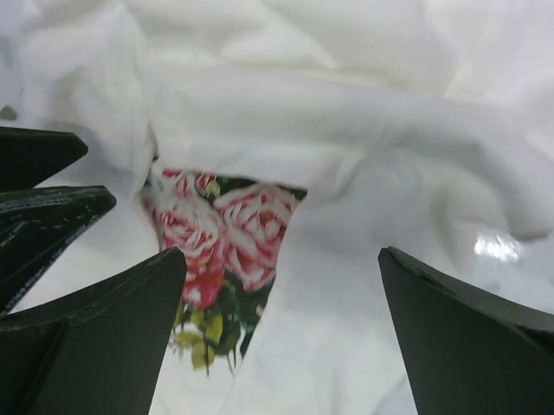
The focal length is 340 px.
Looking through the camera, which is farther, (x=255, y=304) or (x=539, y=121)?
(x=255, y=304)

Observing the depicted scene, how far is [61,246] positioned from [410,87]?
175 millimetres

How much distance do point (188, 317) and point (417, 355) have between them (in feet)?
0.58

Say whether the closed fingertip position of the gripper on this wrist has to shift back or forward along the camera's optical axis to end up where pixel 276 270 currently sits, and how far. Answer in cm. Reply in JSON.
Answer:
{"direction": "forward", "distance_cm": 5.7}

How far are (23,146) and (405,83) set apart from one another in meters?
0.19

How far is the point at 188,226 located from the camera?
8.46 inches

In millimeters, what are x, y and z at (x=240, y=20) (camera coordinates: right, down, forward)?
(-21, -95, 166)

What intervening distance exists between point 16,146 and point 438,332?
0.650 ft

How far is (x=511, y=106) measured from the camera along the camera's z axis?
0.14 metres

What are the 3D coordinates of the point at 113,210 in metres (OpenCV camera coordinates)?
(-0.115, -0.002, 0.230)

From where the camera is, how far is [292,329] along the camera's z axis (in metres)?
0.22

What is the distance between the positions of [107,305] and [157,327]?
0.118 feet

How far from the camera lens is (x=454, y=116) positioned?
0.498ft

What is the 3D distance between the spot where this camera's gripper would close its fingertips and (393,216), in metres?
0.07

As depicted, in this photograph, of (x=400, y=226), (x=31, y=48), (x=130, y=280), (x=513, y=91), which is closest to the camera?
(x=130, y=280)

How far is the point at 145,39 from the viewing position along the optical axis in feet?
0.60

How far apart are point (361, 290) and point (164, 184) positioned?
13.4 centimetres

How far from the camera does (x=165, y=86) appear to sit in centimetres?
18.9

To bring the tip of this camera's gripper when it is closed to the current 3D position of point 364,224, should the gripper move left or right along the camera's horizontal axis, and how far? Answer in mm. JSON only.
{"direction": "right", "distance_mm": 44}

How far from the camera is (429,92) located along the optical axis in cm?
15.2

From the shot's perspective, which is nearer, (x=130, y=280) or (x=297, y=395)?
(x=130, y=280)

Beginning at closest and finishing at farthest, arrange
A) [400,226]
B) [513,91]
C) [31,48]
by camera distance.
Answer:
1. [513,91]
2. [400,226]
3. [31,48]

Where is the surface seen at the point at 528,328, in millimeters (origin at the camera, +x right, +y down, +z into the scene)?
(44, 21, 61)

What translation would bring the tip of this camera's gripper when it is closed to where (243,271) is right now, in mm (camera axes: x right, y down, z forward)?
(-24, 19, 64)

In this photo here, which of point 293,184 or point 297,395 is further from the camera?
point 297,395

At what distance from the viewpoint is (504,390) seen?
67 millimetres

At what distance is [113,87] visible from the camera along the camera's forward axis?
0.20m
